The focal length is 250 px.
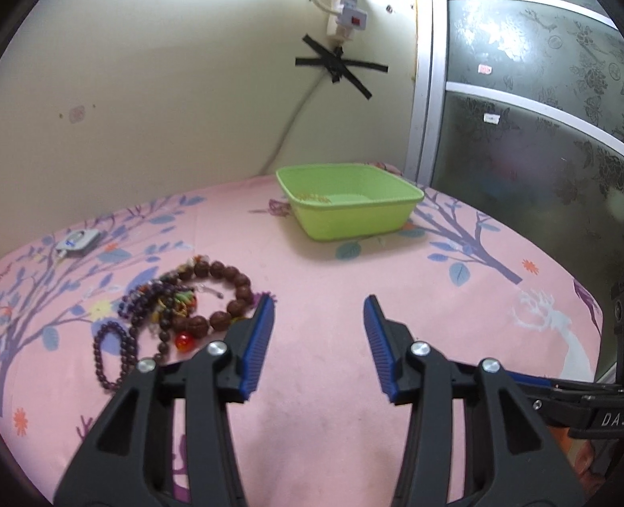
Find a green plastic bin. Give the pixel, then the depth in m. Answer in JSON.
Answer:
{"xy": [350, 204], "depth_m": 0.247}

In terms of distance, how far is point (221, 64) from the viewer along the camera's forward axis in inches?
12.16

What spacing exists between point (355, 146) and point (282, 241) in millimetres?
359

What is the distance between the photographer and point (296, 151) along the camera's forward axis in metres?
0.474

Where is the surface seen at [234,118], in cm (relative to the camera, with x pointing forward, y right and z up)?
(38.0, -14.0, 24.2)

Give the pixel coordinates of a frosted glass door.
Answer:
(533,132)

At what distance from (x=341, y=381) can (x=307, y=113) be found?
0.466m

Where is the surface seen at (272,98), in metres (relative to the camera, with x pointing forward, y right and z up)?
(0.390, -0.074, 0.287)

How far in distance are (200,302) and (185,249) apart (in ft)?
0.330

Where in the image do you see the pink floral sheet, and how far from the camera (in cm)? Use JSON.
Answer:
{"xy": [393, 279], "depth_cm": 23.4}

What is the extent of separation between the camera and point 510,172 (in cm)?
37.8

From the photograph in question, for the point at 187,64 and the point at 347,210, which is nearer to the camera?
the point at 347,210

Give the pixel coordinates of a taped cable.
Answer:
(338,70)

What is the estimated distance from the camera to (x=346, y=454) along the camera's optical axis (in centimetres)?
10.6

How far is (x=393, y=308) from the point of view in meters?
0.203

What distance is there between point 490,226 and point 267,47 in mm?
509

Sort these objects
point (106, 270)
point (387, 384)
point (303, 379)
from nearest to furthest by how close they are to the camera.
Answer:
point (387, 384), point (303, 379), point (106, 270)

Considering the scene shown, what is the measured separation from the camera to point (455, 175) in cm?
51.3

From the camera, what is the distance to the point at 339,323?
0.189 metres

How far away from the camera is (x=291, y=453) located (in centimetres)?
10.6

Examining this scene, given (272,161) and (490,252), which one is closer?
(490,252)
